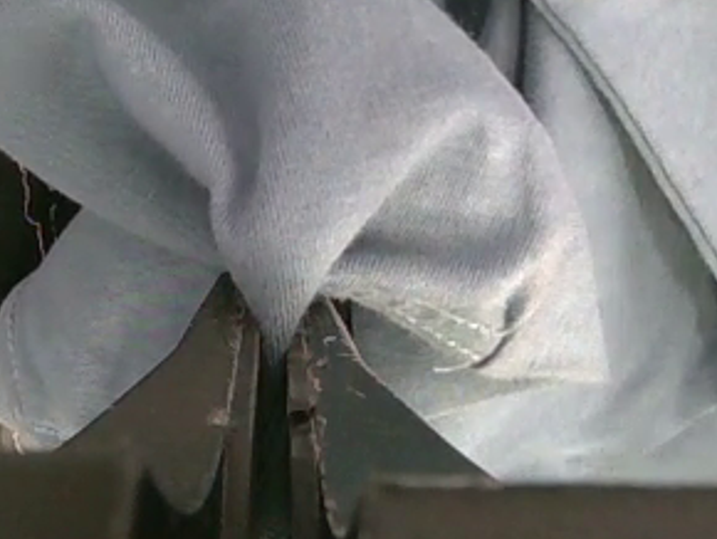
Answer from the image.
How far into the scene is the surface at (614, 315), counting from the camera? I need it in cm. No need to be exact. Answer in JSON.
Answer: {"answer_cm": 21}
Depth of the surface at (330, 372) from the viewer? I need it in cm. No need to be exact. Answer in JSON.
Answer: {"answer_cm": 10}
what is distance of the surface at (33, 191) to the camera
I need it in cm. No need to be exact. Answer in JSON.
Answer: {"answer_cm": 19}
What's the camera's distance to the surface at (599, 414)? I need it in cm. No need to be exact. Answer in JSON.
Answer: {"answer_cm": 22}
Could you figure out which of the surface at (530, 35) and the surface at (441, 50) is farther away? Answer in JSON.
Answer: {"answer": "surface at (530, 35)"}
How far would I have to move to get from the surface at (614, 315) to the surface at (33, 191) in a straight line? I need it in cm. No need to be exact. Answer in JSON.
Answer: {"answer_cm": 12}
